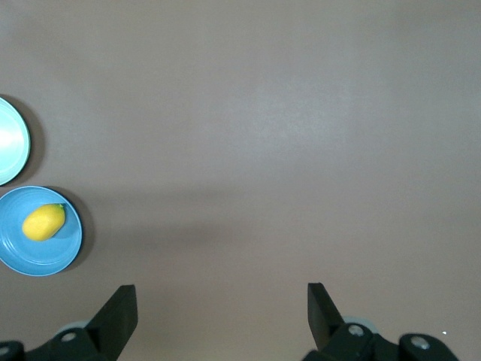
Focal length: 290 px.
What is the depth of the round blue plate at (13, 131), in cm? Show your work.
Real size ≈ 14.2 cm
Opposite edges: (15, 108), (15, 177)
Apparent size = 177 − 108 = 69 px
Depth = focal length × real size / apparent size = 290 × 14.2 / 69 = 59.7 cm
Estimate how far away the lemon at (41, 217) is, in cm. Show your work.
Real size ≈ 6.1 cm
Opposite edges: (34, 210), (56, 232)
Apparent size = √((56 − 34)² + (232 − 210)²) = 31 px
Depth = focal length × real size / apparent size = 290 × 6.1 / 31 = 57.1 cm
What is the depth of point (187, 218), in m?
0.641
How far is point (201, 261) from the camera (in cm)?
65.3
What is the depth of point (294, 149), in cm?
62.2
